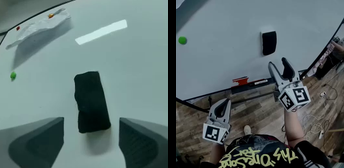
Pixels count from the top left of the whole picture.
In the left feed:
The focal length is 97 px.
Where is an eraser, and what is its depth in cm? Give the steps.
Position in the image: (91, 100)
Endpoints: (83, 73), (95, 131)
Size in the image = √((95 − 83)² + (131 − 73)²) = 59 px
True size ≈ 10.5 cm
Depth = focal length × true size ÷ size in the image = 97 × 10.5 ÷ 59 = 17.3 cm
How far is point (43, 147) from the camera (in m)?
0.063
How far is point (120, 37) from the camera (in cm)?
24.8
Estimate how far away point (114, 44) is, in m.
0.243
